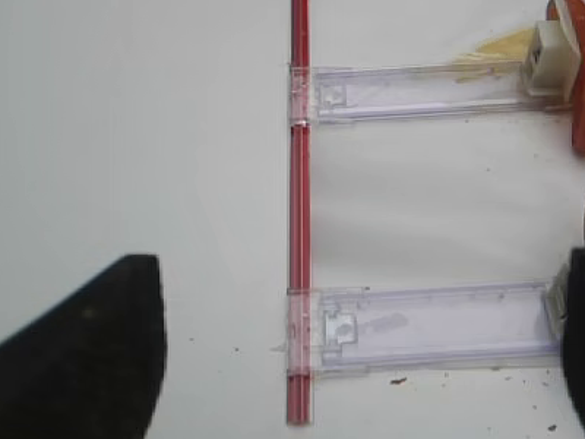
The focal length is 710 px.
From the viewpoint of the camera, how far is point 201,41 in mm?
434

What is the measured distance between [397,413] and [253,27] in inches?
9.49

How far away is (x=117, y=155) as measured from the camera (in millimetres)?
402

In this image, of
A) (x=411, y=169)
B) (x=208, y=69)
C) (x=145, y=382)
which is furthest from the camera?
(x=208, y=69)

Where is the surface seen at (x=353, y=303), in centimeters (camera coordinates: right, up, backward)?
(2.9, -4.0, -34.7)

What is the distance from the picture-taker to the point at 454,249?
0.353 metres

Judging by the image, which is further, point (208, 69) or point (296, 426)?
point (208, 69)

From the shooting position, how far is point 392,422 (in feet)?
1.054

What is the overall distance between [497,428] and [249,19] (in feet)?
0.891

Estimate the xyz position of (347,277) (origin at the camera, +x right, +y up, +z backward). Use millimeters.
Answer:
(27, -28, -354)

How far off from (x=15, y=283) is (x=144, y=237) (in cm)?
6.4

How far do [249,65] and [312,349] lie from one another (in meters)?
0.175

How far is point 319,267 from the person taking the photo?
1.174ft

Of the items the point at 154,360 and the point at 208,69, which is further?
the point at 208,69

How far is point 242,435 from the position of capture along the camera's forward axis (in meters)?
0.328

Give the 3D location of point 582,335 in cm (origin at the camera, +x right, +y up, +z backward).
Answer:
(4.5, -1.8, -11.0)

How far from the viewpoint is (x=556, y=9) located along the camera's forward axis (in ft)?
1.230

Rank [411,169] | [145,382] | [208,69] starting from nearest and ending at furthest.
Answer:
1. [145,382]
2. [411,169]
3. [208,69]

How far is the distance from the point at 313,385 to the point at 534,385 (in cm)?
9.8

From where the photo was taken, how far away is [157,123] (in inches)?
16.10

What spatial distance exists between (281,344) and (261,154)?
0.105 m

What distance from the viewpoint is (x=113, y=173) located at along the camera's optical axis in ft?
1.303
